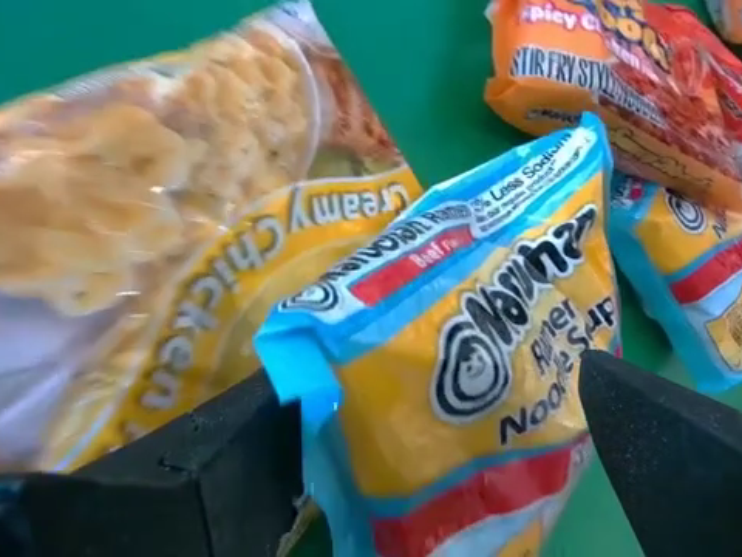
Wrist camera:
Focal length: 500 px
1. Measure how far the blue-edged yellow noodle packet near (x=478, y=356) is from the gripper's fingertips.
14 mm
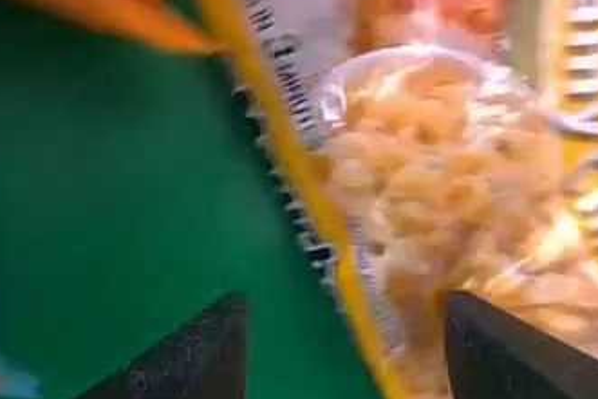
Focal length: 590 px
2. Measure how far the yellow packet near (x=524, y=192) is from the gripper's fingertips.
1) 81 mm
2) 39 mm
2
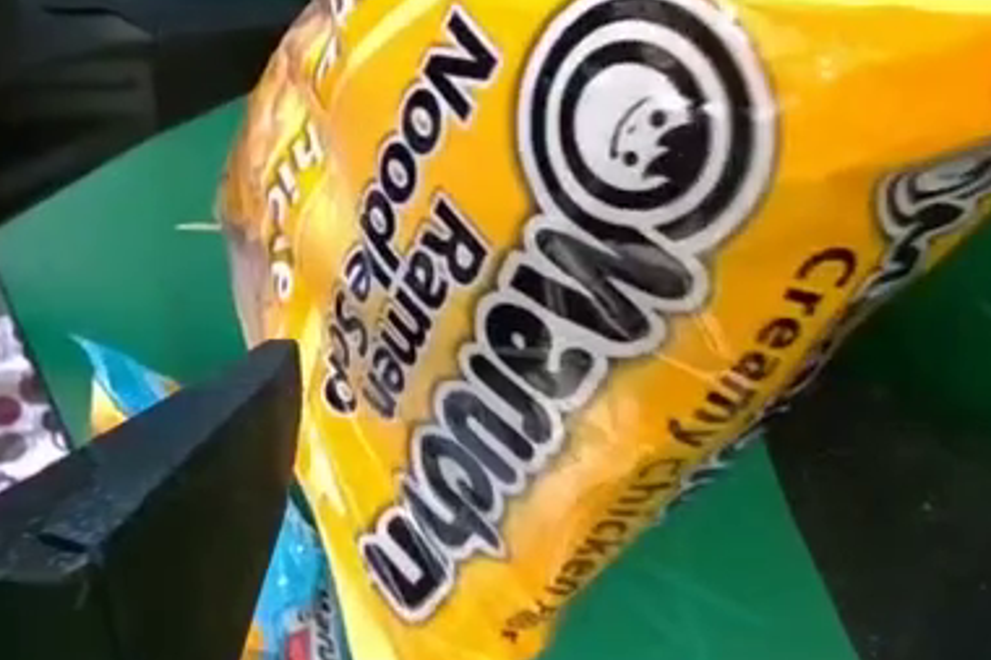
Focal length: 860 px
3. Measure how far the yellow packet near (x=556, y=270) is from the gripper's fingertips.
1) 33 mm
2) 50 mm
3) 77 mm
1
